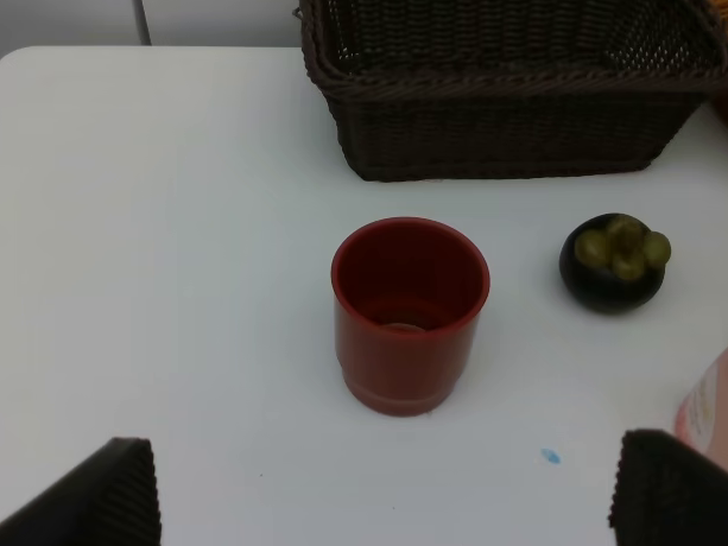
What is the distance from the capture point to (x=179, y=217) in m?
0.502

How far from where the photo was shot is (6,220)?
0.491 m

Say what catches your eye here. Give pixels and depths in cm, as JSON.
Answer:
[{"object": "mangosteen", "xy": [615, 265], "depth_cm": 43.2}, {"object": "red cup", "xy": [407, 315], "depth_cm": 43.8}]

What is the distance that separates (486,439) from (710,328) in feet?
0.557

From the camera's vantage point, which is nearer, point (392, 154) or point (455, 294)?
point (455, 294)

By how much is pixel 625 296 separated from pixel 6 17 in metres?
0.586

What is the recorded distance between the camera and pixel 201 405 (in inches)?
16.09

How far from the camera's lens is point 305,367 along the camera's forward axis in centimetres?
42.8

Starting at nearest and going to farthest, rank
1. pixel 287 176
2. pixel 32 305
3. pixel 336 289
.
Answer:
pixel 336 289 → pixel 32 305 → pixel 287 176

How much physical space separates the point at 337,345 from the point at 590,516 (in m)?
0.159

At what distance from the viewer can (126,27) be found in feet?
2.180

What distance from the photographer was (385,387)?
1.262 ft

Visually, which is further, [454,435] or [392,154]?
[392,154]

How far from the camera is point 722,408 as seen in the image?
343 mm

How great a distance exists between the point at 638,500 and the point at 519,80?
37.8cm

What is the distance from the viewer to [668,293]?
47.8cm

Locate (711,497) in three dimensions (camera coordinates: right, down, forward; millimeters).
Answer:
(45, 29, 95)

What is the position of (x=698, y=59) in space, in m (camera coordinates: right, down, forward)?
(0.232, -0.148, 0.508)
